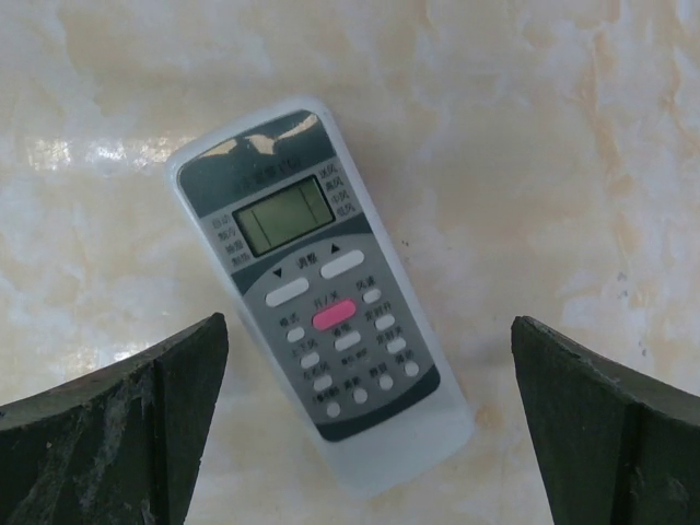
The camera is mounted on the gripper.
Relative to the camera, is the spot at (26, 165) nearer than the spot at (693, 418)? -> No.
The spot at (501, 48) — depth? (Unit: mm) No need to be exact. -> Looking through the camera, the spot at (501, 48) is about 159 mm away.
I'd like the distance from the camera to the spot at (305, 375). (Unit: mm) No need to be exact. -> The spot at (305, 375) appears at a camera distance of 153 mm.
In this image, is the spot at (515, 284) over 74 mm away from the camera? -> Yes.
